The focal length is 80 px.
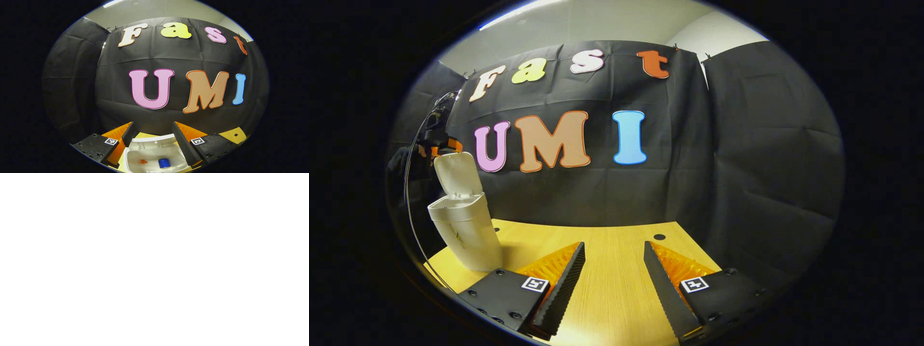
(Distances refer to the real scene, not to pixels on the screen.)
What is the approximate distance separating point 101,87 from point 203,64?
839 mm

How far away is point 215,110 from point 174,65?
0.44m

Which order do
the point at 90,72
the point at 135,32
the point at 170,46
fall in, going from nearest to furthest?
the point at 170,46 < the point at 135,32 < the point at 90,72

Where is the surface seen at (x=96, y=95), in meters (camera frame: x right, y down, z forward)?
(-0.594, 0.099, 0.611)

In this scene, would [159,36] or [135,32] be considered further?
[135,32]

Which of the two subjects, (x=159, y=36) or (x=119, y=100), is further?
(x=119, y=100)

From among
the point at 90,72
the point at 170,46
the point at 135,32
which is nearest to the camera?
the point at 170,46

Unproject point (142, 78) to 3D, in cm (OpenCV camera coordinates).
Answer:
(-7.6, -6.6, 47.8)

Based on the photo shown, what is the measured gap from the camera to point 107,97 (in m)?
0.57

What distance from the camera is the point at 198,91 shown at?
37.9cm

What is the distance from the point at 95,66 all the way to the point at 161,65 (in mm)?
666

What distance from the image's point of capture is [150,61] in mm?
454

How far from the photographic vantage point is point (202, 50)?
36.1 centimetres

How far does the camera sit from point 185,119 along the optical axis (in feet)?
1.45

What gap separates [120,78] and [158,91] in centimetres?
31.1

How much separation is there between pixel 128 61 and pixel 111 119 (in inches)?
24.29

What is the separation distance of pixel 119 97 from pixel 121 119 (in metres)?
0.23

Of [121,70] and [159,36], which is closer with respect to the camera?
[159,36]

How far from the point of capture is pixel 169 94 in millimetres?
446

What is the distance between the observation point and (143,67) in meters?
0.47

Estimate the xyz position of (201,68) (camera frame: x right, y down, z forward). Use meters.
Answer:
(0.273, -0.122, 0.373)

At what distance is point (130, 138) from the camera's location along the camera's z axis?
0.333 feet

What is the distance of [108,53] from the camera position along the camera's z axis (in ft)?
1.84
